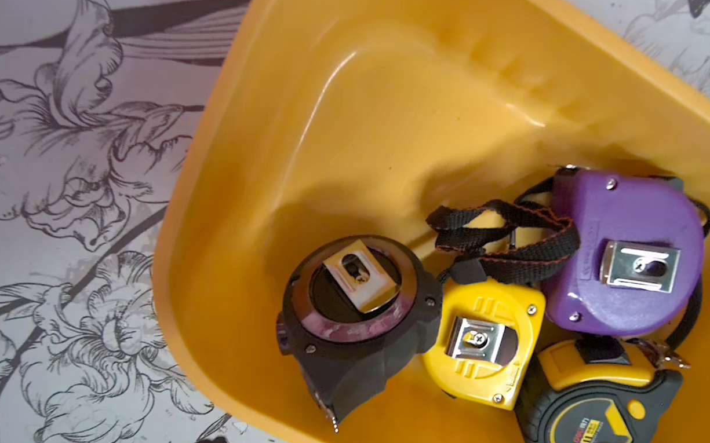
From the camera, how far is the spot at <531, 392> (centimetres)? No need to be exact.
16

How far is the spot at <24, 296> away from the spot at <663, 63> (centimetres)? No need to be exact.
32

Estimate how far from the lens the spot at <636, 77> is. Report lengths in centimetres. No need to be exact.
11

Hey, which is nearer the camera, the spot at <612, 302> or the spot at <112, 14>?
spot at <612, 302>

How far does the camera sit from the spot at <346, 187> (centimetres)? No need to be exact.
19

